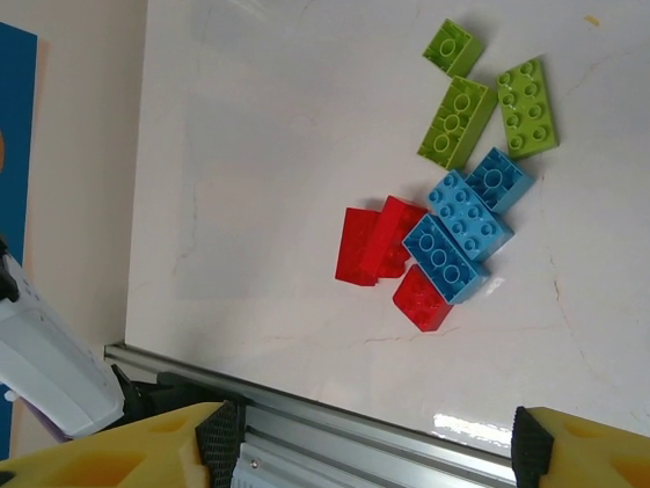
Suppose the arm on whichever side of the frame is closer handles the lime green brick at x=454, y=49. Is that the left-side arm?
no
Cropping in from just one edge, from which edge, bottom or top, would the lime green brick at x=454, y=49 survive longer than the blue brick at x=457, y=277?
bottom
